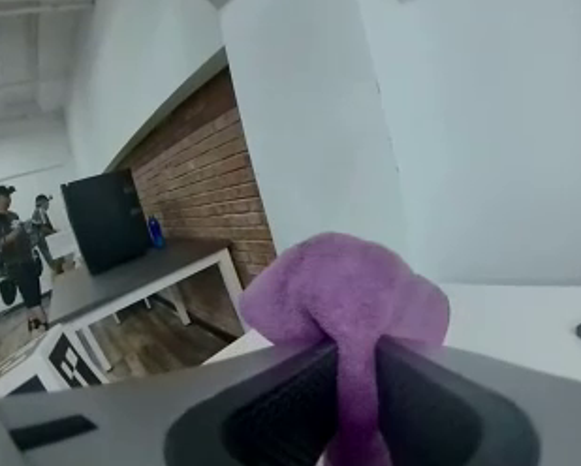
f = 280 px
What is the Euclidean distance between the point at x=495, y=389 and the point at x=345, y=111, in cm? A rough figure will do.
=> About 49 centimeters.
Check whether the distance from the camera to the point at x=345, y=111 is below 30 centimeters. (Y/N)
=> N.
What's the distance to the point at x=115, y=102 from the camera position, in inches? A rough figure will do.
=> It's 67 inches away.
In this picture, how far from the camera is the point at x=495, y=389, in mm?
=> Close to 54 millimeters.
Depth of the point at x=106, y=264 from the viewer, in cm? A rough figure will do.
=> 151 centimeters from the camera.
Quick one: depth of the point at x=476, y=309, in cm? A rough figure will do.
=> Its depth is about 35 centimeters.
